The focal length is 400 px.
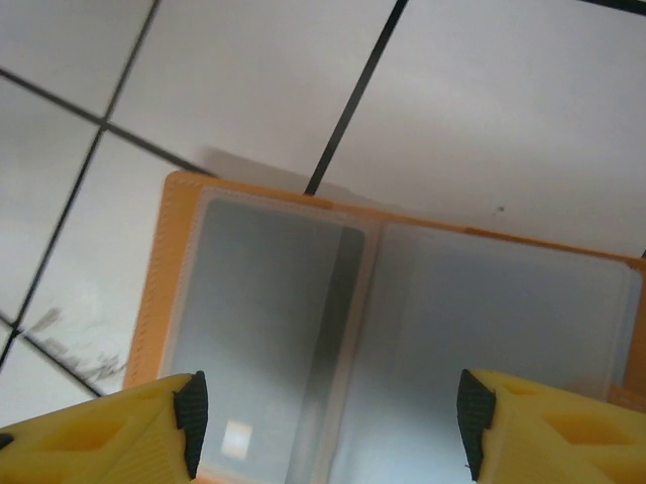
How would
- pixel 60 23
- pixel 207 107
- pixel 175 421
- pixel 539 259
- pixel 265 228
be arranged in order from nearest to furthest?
pixel 175 421 → pixel 539 259 → pixel 265 228 → pixel 207 107 → pixel 60 23

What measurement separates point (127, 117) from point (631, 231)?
0.604 feet

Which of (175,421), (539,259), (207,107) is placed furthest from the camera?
(207,107)

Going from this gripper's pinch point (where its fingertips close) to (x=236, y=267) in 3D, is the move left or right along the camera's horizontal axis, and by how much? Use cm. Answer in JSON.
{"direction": "left", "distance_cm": 3.1}

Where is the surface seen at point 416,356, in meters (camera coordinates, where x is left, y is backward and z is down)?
(-0.027, -0.116, 0.032)

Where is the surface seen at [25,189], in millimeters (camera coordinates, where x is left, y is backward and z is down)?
(136, -181, -26)

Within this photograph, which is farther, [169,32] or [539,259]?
[169,32]

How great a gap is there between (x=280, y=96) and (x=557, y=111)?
9.1 cm

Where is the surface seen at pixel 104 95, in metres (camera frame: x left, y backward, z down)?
(0.094, -0.170, -0.065)

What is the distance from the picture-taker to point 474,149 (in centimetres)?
12.4

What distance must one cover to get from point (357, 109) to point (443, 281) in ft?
0.214

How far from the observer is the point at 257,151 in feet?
0.482

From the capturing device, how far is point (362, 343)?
0.396 feet

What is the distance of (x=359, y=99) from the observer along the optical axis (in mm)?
137

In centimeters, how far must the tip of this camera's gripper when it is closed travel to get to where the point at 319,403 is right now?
3.3

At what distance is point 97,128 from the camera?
0.170 m

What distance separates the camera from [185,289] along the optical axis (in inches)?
5.42

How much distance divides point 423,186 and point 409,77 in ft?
0.122

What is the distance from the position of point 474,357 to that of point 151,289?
106 mm

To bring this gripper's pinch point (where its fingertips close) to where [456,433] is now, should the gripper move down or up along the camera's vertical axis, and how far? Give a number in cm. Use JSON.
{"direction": "down", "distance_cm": 1.8}

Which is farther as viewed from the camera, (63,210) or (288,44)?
(63,210)

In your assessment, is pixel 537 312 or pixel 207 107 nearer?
pixel 537 312

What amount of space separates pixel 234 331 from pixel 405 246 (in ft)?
0.205

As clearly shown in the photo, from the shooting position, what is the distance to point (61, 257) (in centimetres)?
17.2

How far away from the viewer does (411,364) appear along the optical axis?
0.116 metres

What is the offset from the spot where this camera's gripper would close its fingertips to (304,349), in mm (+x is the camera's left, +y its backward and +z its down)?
(8, -32, -2)

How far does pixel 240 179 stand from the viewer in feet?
0.486
